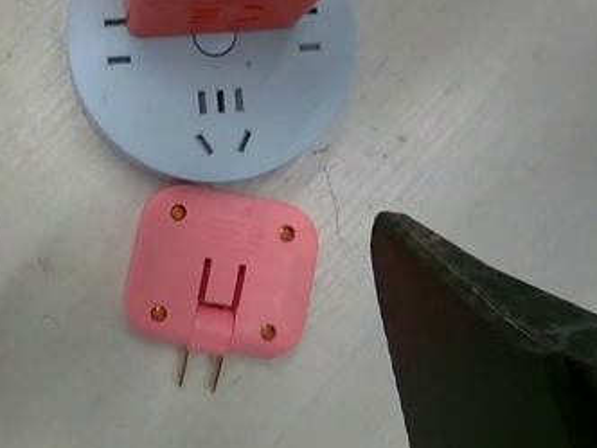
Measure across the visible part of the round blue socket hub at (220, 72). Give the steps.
Real span ≈ 9.7 cm
Edges: (68, 36), (345, 102)
Span in pixels = √((345 − 68)² + (102 − 36)²) = 285 px
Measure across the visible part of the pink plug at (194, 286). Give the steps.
Real span ≈ 6.5 cm
Edges: (130, 275), (309, 306)
Span in pixels = √((309 − 130)² + (306 − 275)²) = 182 px
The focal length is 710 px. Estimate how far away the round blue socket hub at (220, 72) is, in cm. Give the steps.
Distance = focal length × real span ÷ span in pixels = 710 × 9.7 ÷ 285 = 24.2 cm
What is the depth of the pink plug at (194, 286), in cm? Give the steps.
Distance = focal length × real span ÷ span in pixels = 710 × 6.5 ÷ 182 = 25.4 cm
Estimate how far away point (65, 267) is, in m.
0.259
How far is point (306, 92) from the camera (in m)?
0.244
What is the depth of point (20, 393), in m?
0.256
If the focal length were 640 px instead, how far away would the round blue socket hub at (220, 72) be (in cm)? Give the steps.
Distance = focal length × real span ÷ span in pixels = 640 × 9.7 ÷ 285 = 21.8 cm
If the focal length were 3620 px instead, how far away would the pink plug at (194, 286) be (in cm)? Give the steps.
Distance = focal length × real span ÷ span in pixels = 3620 × 6.5 ÷ 182 = 129.3 cm
